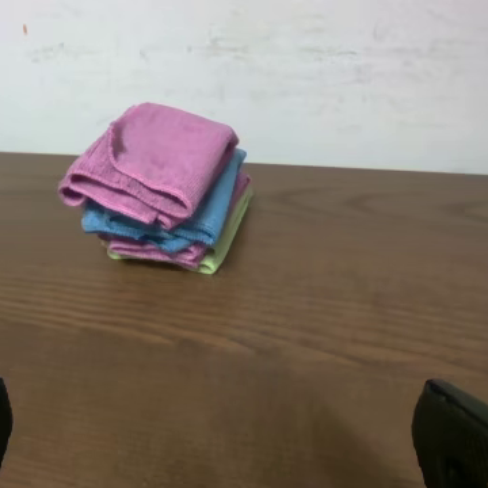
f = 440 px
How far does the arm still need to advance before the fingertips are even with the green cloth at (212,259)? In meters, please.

Estimated 0.286 m.

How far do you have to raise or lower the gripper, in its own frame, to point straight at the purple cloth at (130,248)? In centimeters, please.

You'd move 10.8 cm down.

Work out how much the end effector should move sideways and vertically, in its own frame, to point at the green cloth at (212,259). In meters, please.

Move 0.003 m right and 0.118 m down.

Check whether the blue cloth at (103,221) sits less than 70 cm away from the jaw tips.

Yes

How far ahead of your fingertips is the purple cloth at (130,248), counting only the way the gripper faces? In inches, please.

11.3 in ahead.

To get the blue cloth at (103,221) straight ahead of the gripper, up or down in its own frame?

Go down.

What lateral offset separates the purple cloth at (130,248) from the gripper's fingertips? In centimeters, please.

7.1 cm left.

